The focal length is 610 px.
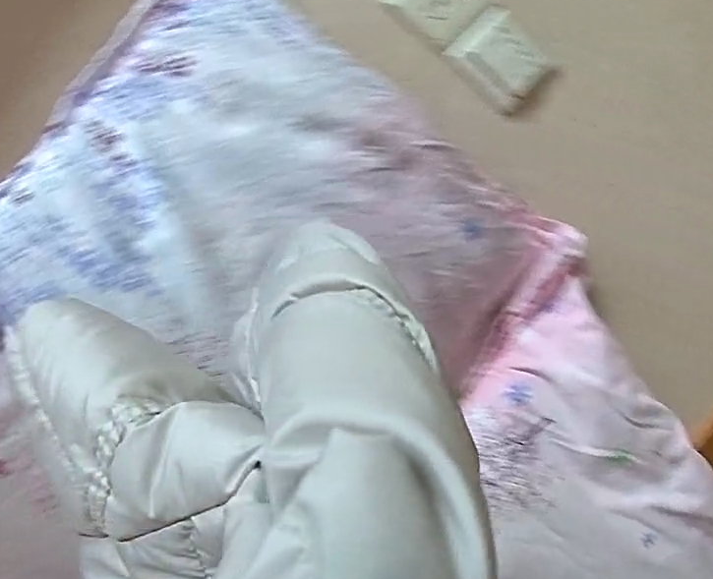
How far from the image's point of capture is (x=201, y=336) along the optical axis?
0.456 metres

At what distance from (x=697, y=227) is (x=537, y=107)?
26.4 centimetres

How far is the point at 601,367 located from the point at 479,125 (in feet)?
0.916

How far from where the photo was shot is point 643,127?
639 millimetres

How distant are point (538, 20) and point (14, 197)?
0.538 m

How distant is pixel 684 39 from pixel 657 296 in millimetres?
331

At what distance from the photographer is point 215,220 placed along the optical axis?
18.62 inches

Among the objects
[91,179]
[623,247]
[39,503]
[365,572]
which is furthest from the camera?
[623,247]

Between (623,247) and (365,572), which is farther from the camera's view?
(623,247)

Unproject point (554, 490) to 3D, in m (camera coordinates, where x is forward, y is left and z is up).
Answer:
(0.575, -0.206, -0.201)

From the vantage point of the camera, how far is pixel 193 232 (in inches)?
18.31

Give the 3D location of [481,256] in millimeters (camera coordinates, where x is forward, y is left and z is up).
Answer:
(575, -119, 35)

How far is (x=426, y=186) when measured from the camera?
0.544 metres

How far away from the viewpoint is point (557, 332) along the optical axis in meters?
0.600

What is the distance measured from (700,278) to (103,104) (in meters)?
0.708

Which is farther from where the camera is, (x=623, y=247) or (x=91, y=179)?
(x=623, y=247)

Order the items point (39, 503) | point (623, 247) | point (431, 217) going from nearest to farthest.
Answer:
point (39, 503), point (431, 217), point (623, 247)

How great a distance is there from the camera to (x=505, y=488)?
1.864 ft

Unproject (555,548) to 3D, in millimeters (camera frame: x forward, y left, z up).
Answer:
(564, -211, -262)

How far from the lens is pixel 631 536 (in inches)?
22.68

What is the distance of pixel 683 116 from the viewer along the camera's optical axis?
2.105 feet

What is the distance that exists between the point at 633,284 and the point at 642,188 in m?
0.119

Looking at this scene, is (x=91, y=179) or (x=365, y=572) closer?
(x=365, y=572)
